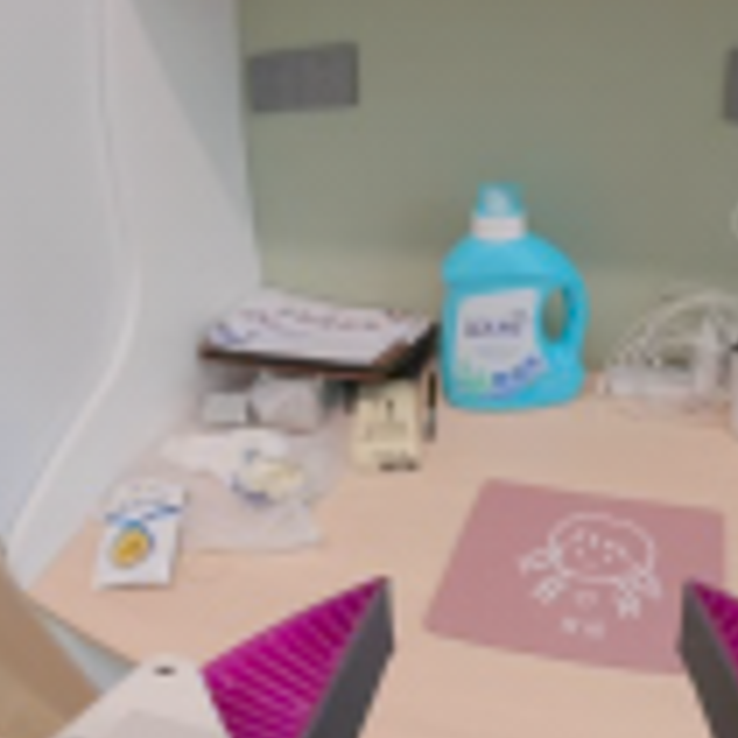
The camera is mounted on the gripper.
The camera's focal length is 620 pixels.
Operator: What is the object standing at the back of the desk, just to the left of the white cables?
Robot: It is a blue bottle with a handle, which looks like laundry detergent.
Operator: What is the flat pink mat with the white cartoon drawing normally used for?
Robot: It is normally used as a surface for moving a computer mouse on.
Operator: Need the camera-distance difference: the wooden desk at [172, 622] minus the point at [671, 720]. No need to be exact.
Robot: 6 in
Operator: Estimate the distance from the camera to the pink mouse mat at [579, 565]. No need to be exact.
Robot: 21 in
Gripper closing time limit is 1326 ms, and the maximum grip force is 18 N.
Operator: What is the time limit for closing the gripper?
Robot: 1326 ms
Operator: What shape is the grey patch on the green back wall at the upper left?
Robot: A rectangle
